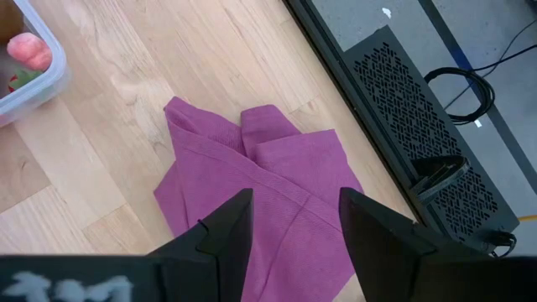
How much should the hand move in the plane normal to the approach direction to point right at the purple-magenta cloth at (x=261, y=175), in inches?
1 in to the left, then 2 in down
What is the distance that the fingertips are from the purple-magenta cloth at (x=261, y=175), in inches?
6 in
